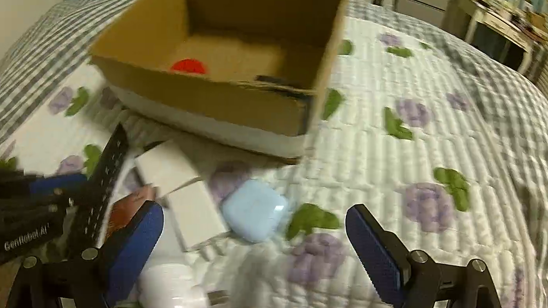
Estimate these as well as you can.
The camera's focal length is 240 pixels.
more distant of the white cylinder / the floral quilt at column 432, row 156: The floral quilt.
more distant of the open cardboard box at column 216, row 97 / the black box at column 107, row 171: The black box.
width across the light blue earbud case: 5 cm.
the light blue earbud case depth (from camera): 19 cm.
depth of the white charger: 19 cm.
